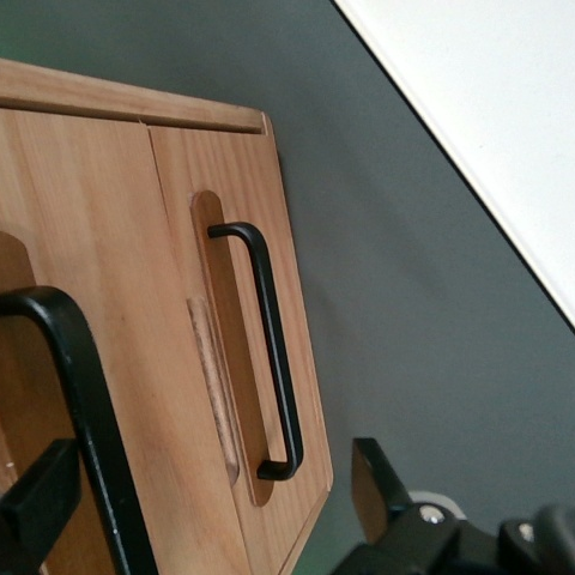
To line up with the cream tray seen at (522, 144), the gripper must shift right.
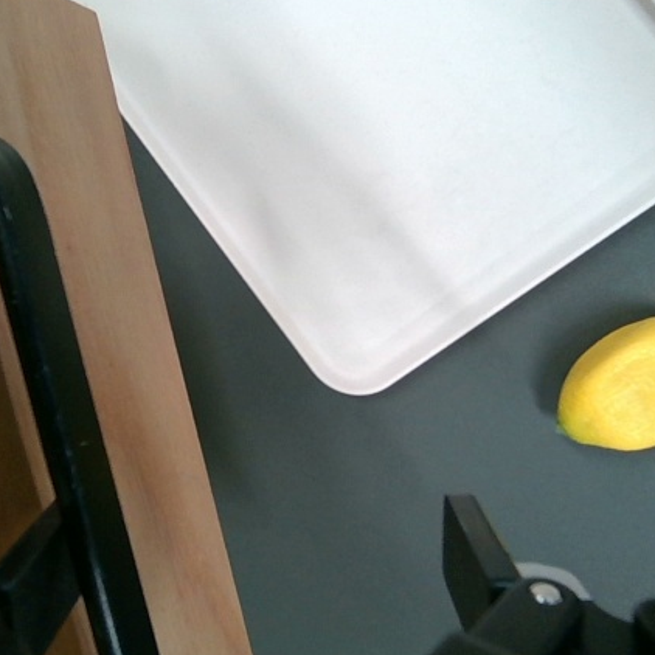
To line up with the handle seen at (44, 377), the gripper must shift left.
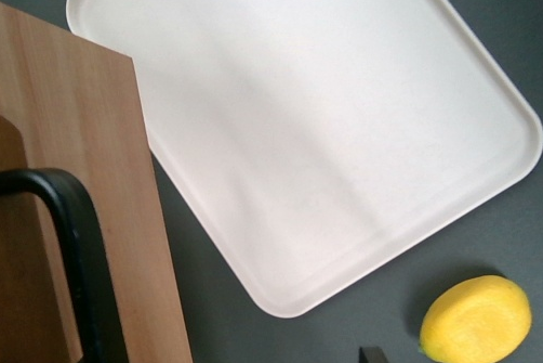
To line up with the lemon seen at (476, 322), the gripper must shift right.
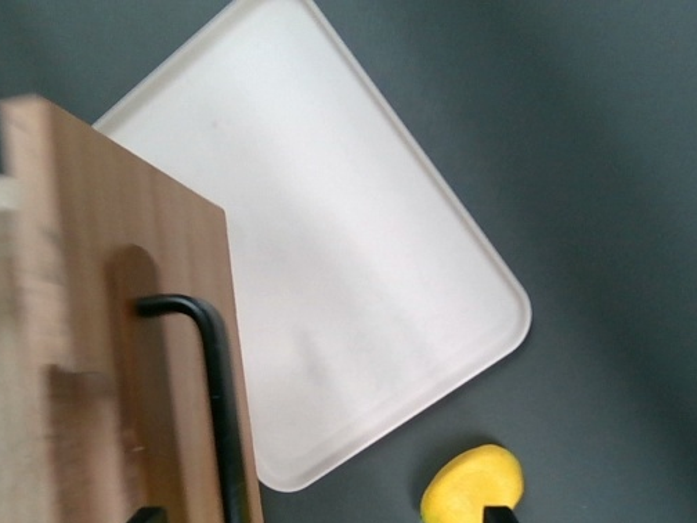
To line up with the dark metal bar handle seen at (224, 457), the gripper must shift left.
